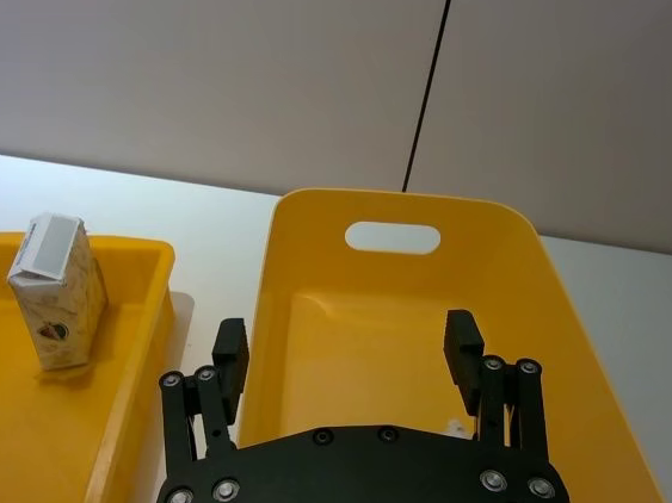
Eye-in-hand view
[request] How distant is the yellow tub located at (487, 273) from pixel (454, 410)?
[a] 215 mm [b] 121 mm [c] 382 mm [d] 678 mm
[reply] [b]
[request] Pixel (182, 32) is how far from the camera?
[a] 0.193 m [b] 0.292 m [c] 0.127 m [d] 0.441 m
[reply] [d]
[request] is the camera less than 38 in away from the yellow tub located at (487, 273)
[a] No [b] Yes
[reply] [b]
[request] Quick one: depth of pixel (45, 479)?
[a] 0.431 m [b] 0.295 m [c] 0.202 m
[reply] [b]
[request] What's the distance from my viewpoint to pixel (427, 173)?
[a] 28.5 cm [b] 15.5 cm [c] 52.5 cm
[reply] [c]
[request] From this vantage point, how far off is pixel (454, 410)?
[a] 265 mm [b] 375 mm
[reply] [b]
